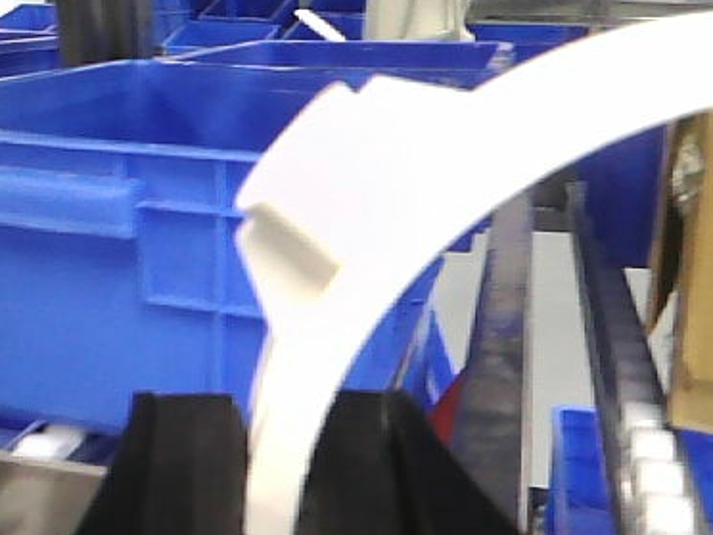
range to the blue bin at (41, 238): 18.7 inches
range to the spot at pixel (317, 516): 3.8 inches
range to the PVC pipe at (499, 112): 4.1 inches
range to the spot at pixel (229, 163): 17.1 inches
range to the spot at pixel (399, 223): 4.1 inches
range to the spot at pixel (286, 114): 34.2 inches
